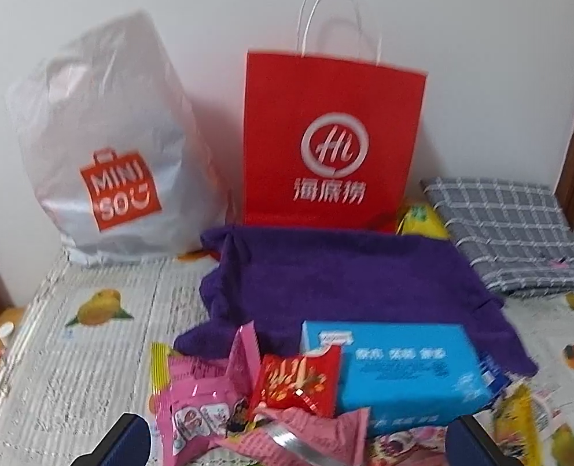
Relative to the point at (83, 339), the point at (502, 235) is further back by 20 centimetres.
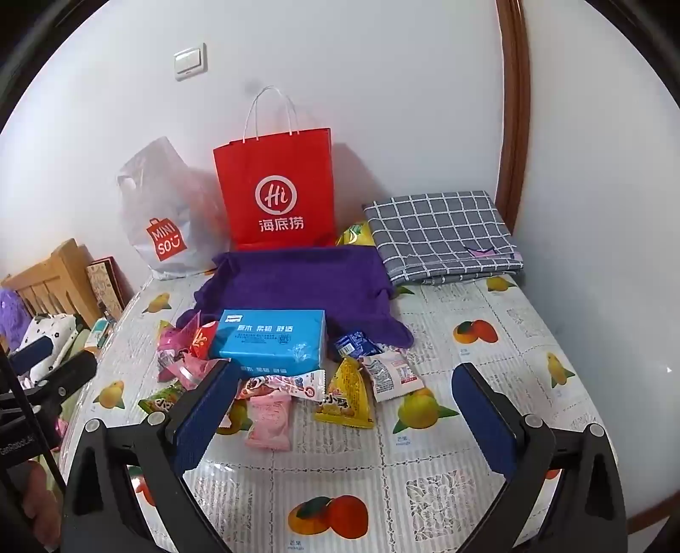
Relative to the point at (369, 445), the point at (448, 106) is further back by 23 centimetres.
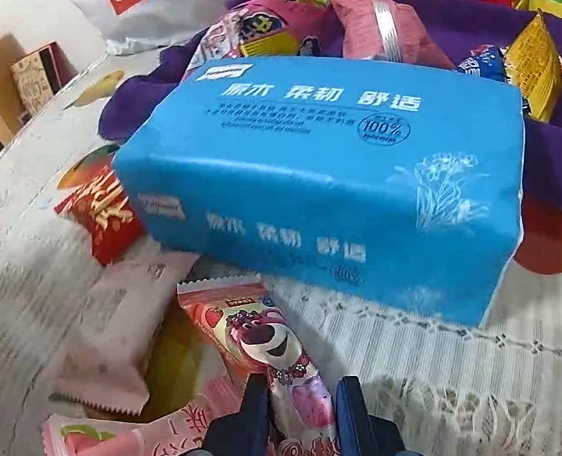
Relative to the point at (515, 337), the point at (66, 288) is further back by 7 centimetres.
